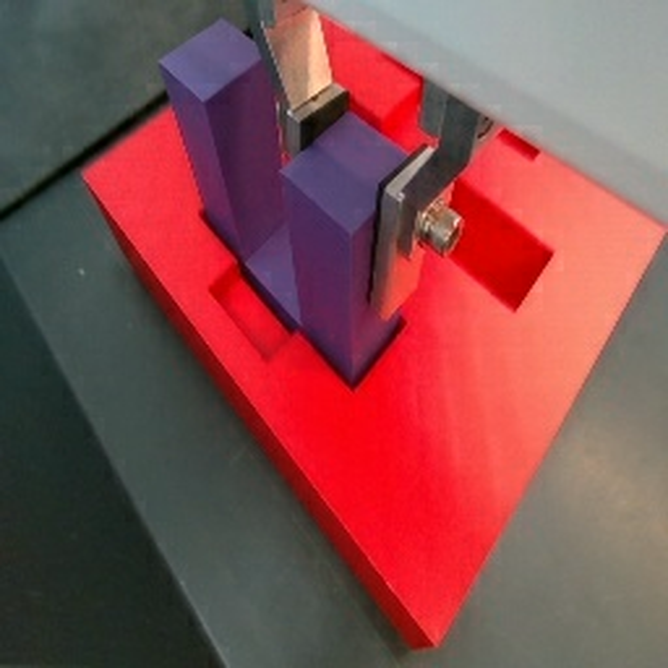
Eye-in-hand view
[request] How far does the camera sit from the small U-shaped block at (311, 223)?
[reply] The camera is 12.4 cm from the small U-shaped block at (311, 223).
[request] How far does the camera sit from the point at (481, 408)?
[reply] The camera is 15.5 cm from the point at (481, 408).
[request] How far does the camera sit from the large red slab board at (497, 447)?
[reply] The camera is 14.9 cm from the large red slab board at (497, 447).
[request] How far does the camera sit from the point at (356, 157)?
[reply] The camera is 12.4 cm from the point at (356, 157).
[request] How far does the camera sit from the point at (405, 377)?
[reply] The camera is 16.2 cm from the point at (405, 377).
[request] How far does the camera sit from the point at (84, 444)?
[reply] The camera is 19.9 cm from the point at (84, 444).
